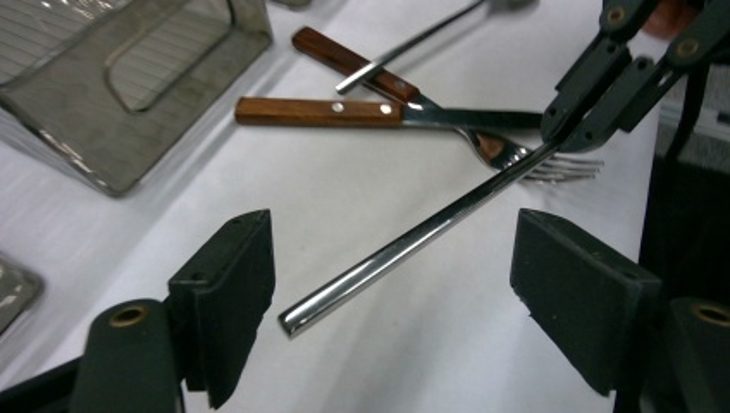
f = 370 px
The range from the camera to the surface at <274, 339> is 15.9cm.
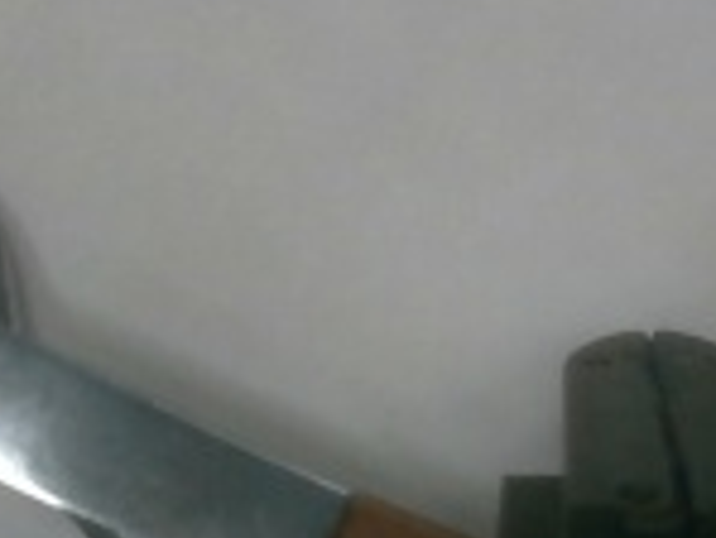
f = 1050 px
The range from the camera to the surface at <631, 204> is 11.2cm.
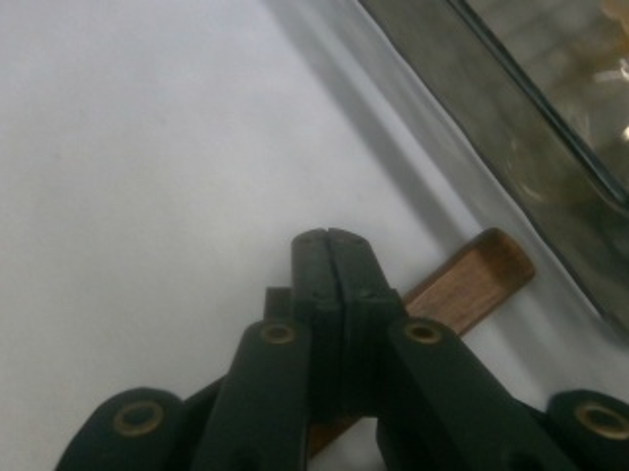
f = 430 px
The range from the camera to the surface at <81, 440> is 5.1cm.
